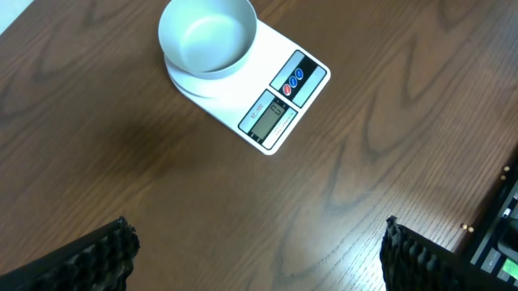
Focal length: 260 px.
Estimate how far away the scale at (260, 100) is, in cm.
37.5
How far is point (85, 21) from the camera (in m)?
0.419
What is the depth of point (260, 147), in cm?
35.6
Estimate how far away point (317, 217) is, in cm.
35.5
